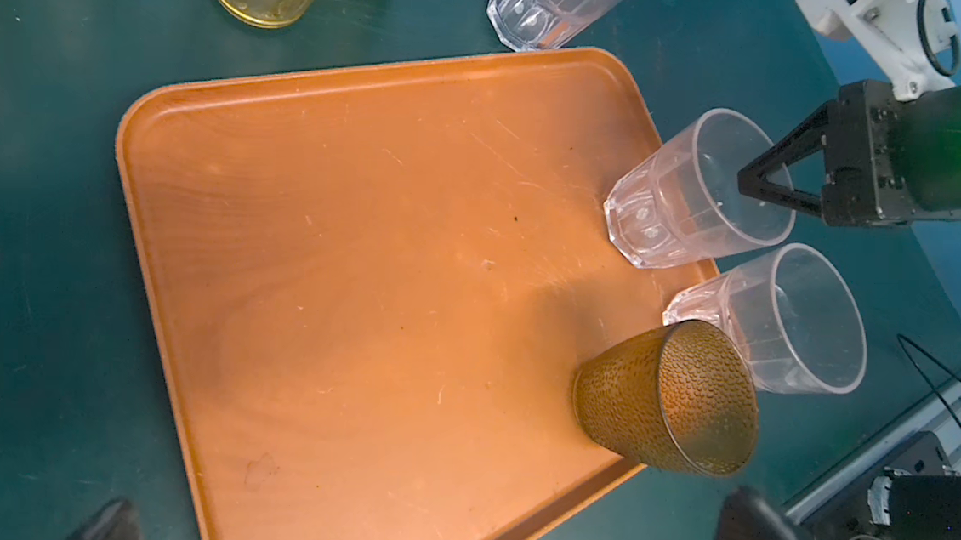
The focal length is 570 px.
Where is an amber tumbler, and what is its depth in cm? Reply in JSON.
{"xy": [663, 395], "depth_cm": 28.9}
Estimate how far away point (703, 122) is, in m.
0.35
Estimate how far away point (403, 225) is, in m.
0.34
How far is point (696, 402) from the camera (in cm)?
29.7
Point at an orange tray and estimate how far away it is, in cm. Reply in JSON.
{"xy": [391, 281], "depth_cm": 32.3}
